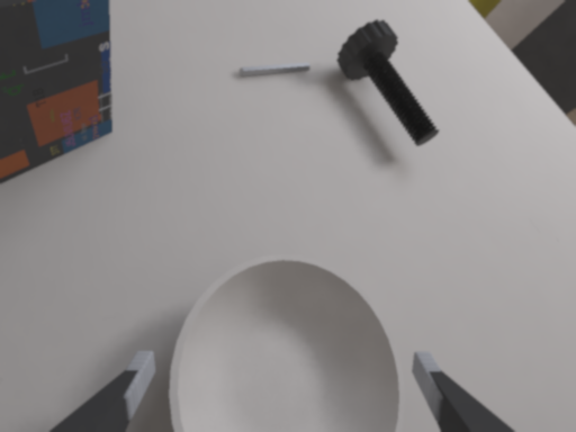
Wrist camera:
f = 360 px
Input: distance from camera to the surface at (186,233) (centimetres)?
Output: Around 19.1 cm
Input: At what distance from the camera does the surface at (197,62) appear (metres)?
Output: Around 0.249 m
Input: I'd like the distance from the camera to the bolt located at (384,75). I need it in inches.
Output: Around 11.0 in
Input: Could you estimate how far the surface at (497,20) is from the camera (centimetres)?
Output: Around 158.2 cm
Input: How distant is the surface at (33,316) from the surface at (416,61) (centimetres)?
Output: Around 37.7 cm
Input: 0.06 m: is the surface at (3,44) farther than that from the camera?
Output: Yes
